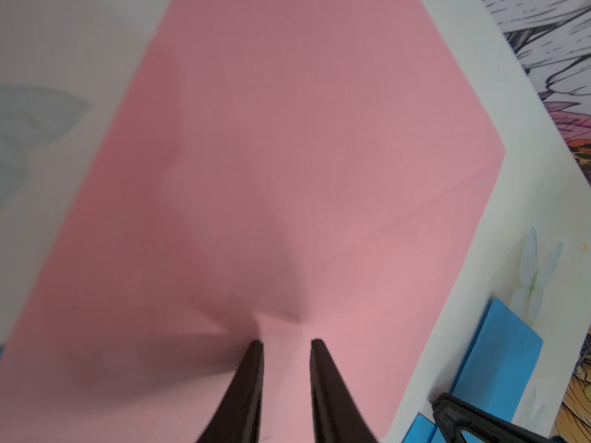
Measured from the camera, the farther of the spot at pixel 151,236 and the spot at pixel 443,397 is the spot at pixel 443,397.
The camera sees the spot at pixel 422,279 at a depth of 145 millimeters.
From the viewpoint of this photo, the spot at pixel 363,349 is 131 millimeters away.
